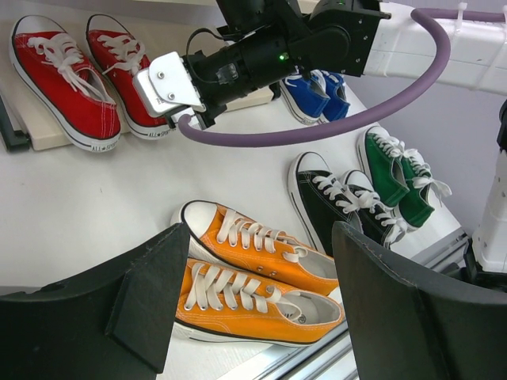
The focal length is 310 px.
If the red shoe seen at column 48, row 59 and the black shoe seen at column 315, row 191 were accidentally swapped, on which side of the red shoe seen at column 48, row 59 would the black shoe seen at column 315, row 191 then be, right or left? Left.
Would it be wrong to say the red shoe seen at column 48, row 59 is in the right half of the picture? Yes.
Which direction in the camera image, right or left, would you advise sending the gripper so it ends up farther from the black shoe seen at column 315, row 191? Left.
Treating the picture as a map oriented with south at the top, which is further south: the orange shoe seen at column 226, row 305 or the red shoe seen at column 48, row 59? The red shoe.
